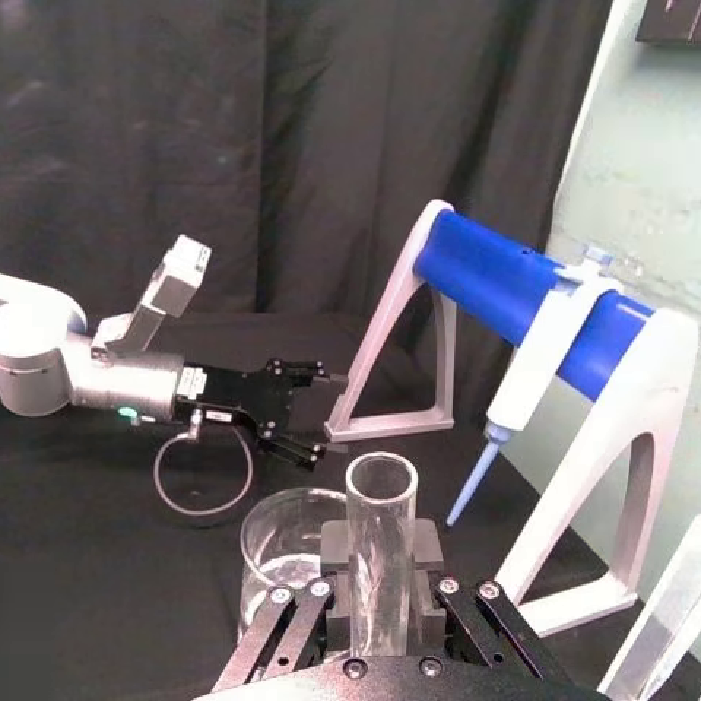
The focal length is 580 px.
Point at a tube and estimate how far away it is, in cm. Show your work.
Pixel: (380, 478)
Edges: (349, 554), (412, 554)
Apparent size = 412 - 349 = 63 px
True size: about 1.5 cm
Depth = focal length * true size / apparent size = 580 * 1.5 / 63 = 13.8 cm
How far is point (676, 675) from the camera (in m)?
0.44
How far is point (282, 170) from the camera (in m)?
0.86
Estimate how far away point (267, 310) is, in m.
0.98
